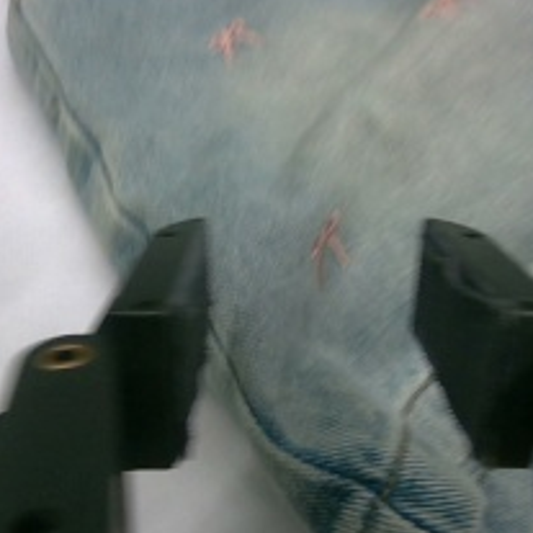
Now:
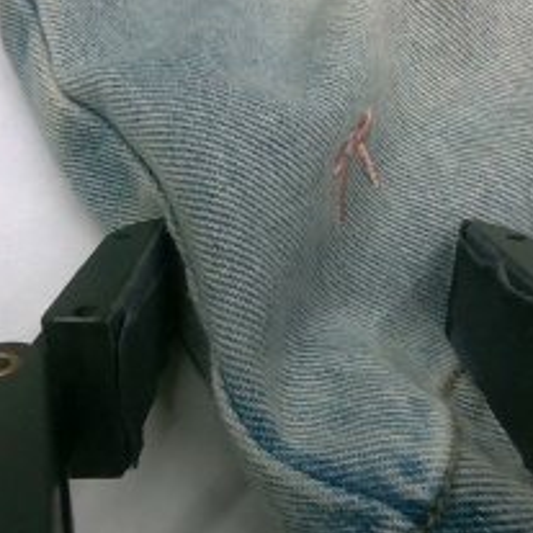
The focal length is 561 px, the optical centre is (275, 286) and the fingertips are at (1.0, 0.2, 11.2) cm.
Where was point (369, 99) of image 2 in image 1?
[336, 206]
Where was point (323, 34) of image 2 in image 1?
[301, 162]
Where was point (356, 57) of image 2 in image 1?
[326, 177]
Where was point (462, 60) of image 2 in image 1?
[404, 176]
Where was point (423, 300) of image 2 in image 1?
[388, 343]
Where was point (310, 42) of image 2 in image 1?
[292, 168]
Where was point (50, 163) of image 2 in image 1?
[101, 257]
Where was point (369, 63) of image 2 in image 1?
[336, 181]
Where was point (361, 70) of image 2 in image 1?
[330, 186]
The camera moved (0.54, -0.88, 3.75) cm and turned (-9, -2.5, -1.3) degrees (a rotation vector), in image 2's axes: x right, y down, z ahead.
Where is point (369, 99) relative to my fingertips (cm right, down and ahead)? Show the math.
Same point in image 1: (336, 206)
Lens distortion: small
Without the rotation = (336, 206) rotated by (9, 2.5, 1.3) degrees = (366, 114)
Shift in y = 114 − 99 = 15 px
Pixels from centre = 114 − 286 = -172 px
Depth = (focal length × move down − pixels from centre × move ahead) ÷ shift = (561 × (-0.88) − (-172) × 3.75) ÷ 15 = (-493.68 − (-645)) ÷ 15 = 151.32 ÷ 15 = 10.1 cm
Right of the camera = (x − centre x) × depth ÷ focal length = (369 − 275) × 10.1 ÷ 561 = 1.7 cm
Down from the camera = (y − centre y) × depth ÷ focal length = (99 − 286) × 10.1 ÷ 561 = -3.4 cm
Offset = (right, down, depth) − fingertips = (1.7, -3.4, 10.1) − (1.0, 0.2, 11.2) = (0.7, -3.6, -1.1) cm
Would closing now pinch that exact spot? no
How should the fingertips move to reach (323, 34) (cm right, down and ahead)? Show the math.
Same point in image 1: (301, 162)
Lens distortion: small
Without the rotation = (301, 162) rotated by (9, 2.5, 1.3) degrees = (332, 66)
Shift in y = 66 − 34 = 32 px
Pixels from centre = 66 − 286 = -220 px
Depth = (focal length × move down − pixels from centre × move ahead) ÷ shift = (561 × (-0.88) − (-220) × 3.75) ÷ 32 = (-493.68 − (-825)) ÷ 32 = 331.32 ÷ 32 = 10.4 cm
Right of the camera = (x − centre x) × depth ÷ focal length = (323 − 275) × 10.4 ÷ 561 = 0.9 cm
Down from the camera = (y − centre y) × depth ÷ focal length = (34 − 286) × 10.4 ÷ 561 = -4.7 cm
Offset = (right, down, depth) − fingertips = (0.9, -4.7, 10.4) − (1.0, 0.2, 11.2) = (-0.1, -4.9, -0.8) cm
Would closing now pinch that exact spot? no
